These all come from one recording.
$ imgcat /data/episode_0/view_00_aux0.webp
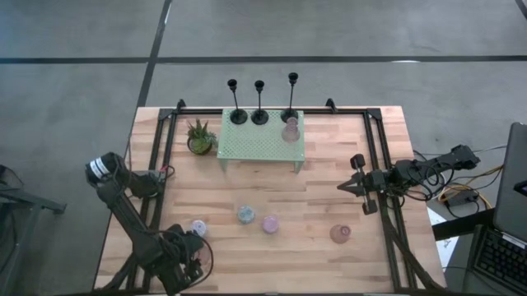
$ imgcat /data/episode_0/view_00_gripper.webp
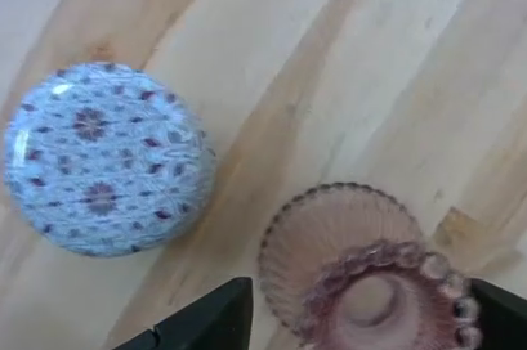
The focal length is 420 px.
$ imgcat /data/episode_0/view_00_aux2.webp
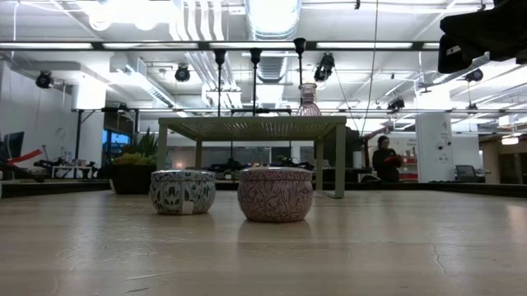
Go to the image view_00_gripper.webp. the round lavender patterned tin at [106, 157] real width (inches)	2.5
